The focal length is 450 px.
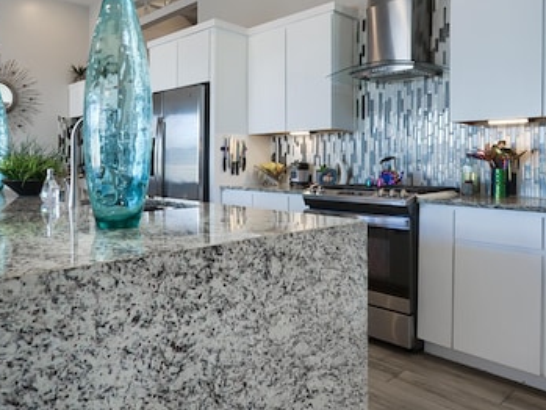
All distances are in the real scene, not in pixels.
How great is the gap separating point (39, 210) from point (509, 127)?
8.65ft

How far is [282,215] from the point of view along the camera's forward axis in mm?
1486

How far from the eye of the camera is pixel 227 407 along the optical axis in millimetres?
1043

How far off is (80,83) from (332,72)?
4.31 meters

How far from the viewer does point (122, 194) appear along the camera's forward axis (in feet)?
3.59

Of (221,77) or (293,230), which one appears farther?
(221,77)

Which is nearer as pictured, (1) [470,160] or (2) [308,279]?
(2) [308,279]

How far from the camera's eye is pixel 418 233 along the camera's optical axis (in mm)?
2654

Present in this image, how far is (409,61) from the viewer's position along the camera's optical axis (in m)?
2.90

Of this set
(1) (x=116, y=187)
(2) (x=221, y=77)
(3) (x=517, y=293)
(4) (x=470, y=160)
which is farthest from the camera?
(2) (x=221, y=77)

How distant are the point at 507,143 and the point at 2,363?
9.51 ft

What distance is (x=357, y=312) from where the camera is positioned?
4.58 ft

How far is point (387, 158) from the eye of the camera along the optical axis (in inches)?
128

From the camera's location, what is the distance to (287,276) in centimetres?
115

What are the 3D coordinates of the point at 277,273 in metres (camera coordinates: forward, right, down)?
(1.13, 0.01, 0.16)

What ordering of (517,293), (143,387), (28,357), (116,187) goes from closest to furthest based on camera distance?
(28,357), (143,387), (116,187), (517,293)

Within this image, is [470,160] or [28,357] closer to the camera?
[28,357]

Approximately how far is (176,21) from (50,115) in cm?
228

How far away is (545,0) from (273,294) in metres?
2.28

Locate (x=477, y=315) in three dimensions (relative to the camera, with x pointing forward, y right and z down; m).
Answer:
(2.45, 1.02, 0.54)

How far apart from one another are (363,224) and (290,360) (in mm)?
438

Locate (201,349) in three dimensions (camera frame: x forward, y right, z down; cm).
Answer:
(97, -16, 30)

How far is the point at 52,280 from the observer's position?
2.36 feet
